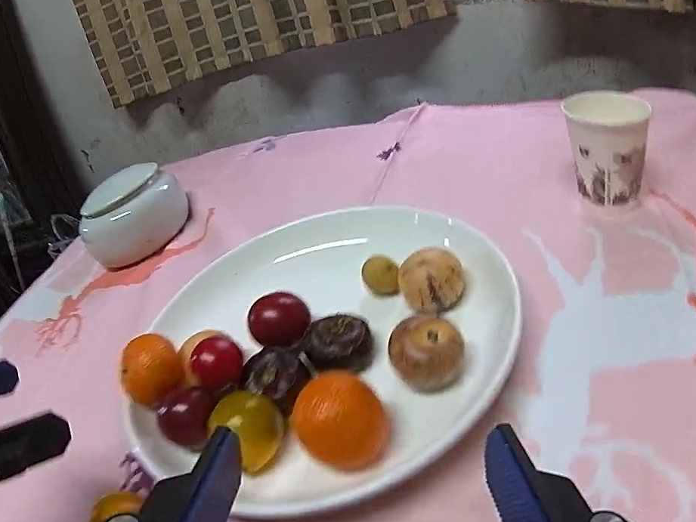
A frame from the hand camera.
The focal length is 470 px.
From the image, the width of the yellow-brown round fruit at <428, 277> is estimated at 1.6 inches.
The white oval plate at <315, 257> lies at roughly 14.4 inches from the camera.
